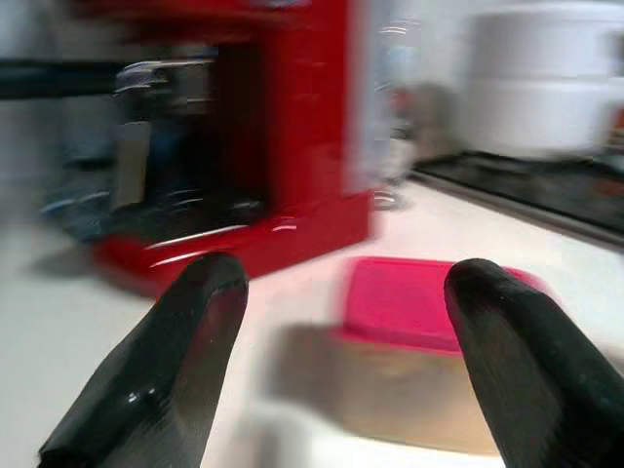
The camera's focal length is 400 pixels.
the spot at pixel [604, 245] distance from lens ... 0.384 m
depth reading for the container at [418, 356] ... 0.161 m
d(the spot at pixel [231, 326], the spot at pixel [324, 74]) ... 0.249 m
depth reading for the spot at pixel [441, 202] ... 0.499 m
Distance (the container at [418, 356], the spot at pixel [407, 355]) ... 0.005 m
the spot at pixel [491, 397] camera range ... 0.079 m
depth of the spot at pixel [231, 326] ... 0.089 m
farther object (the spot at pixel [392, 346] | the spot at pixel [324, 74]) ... the spot at pixel [324, 74]
